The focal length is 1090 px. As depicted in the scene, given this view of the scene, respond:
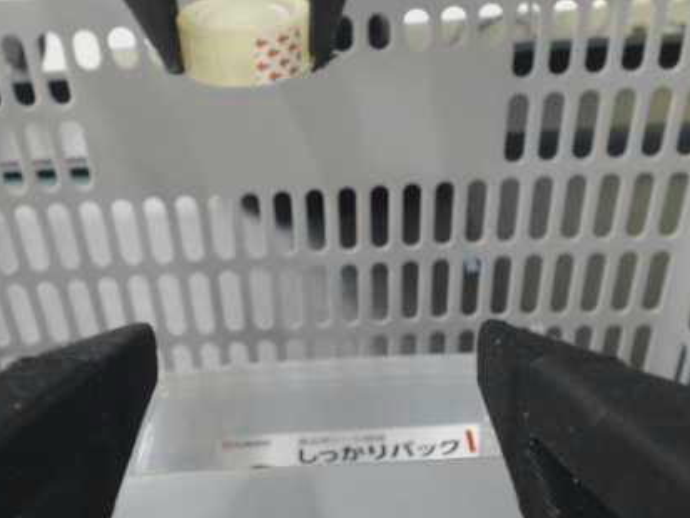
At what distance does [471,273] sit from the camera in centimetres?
44.8

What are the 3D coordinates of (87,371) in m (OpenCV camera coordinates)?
(-0.030, 0.013, 0.123)

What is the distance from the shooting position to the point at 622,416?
0.105m

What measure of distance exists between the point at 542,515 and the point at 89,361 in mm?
57

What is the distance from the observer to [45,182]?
0.421m

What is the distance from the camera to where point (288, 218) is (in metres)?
0.431

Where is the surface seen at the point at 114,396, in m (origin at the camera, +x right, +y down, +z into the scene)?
(-0.029, 0.017, 0.134)

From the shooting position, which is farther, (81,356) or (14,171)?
(14,171)

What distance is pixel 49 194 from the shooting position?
427mm

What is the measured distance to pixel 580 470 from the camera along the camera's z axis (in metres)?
0.113

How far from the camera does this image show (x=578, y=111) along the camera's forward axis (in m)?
0.406

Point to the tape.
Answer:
(244, 40)

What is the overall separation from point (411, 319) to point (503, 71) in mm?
118

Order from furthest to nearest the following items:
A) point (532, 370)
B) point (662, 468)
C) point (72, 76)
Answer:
point (72, 76) → point (532, 370) → point (662, 468)

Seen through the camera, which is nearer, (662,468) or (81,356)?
(662,468)

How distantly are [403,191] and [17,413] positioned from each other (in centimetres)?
33.6

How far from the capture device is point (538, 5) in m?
0.399

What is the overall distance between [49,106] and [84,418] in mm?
306
